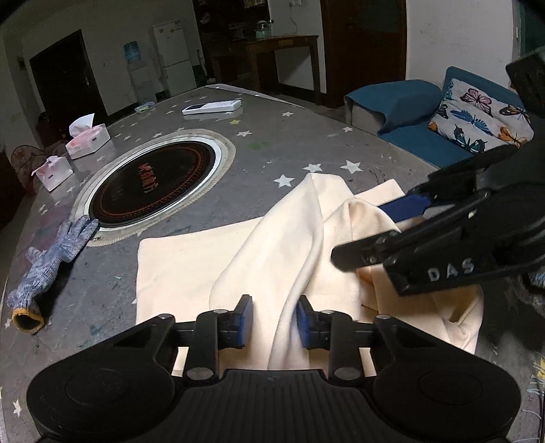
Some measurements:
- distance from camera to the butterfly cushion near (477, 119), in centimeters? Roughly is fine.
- 89 centimeters
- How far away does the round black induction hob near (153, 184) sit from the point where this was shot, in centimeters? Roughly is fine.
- 35 centimeters
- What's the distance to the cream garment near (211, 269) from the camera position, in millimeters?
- 215 millimeters
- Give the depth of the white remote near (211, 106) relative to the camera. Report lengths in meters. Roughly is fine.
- 0.54 meters
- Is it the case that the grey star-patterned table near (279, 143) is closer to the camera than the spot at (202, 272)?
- no
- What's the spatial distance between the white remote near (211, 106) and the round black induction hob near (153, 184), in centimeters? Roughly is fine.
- 30 centimeters
